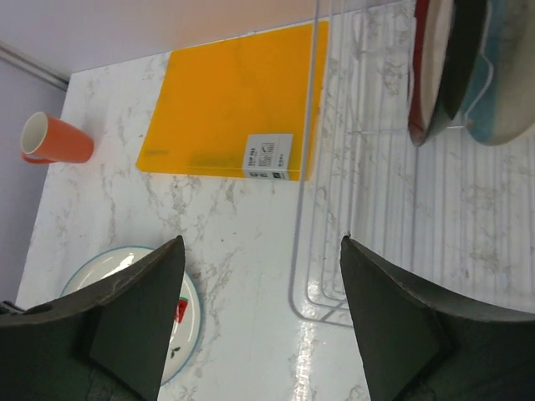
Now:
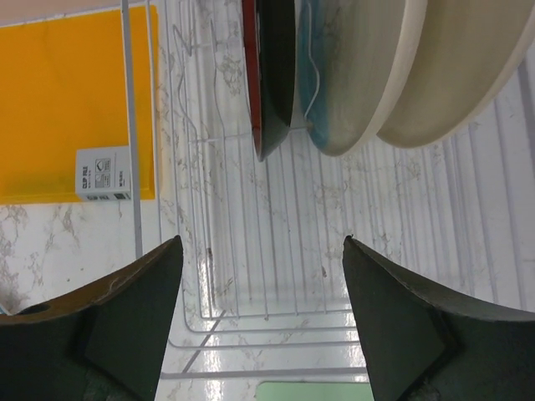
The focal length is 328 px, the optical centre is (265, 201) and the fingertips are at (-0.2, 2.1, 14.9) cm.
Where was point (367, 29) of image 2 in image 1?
out of view
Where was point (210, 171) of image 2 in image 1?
[359, 162]
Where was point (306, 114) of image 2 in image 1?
[467, 112]
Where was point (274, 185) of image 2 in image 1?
[422, 180]
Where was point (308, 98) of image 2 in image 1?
[473, 96]
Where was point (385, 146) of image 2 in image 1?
out of view
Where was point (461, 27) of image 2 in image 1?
out of view
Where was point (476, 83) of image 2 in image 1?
out of view
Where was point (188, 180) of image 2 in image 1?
[337, 169]
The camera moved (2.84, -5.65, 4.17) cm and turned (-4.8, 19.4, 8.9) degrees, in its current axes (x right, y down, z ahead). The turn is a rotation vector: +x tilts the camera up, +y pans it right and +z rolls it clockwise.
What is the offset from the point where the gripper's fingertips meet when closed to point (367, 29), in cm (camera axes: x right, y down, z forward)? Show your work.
Match in image 1: out of view, so can't triangulate
Depth ~ 21.1 cm
Right of the camera = (x - centre x) * depth / focal length = (367 - 265) * 21.1 / 328 = 6.6 cm
Down from the camera = (y - centre y) * depth / focal length = (29 - 201) * 21.1 / 328 = -11.1 cm
Offset = (right, down, depth) - fingertips = (6.6, -11.1, 21.1) - (-0.2, 2.1, 14.9) = (6.8, -13.2, 6.2) cm
Between the fingers? no
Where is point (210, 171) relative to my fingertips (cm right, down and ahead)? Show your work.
Match in image 1: (359, 162)
Lens distortion: small
Without the rotation = (359, 162) rotated by (4.8, -19.4, -8.9) degrees = (237, 130)
Parallax in y = 130 - 171 = -41 px
Pixels from centre = 130 - 201 = -71 px
Depth = (focal length * move down - pixels from centre * move ahead) / parallax = (328 * (-5.65) - (-71) * 4.17) / (-41) = (-1853.2 - (-296.07)) / (-41) = -1557.13 / (-41) = 38.0 cm
Right of the camera = (x - centre x) * depth / focal length = (210 - 265) * 38.0 / 328 = -6.4 cm
Down from the camera = (y - centre y) * depth / focal length = (171 - 201) * 38.0 / 328 = -3.5 cm
Offset = (right, down, depth) - fingertips = (-6.4, -3.5, 38.0) - (-0.2, 2.1, 14.9) = (-6.2, -5.6, 23.1) cm
Between the fingers? no
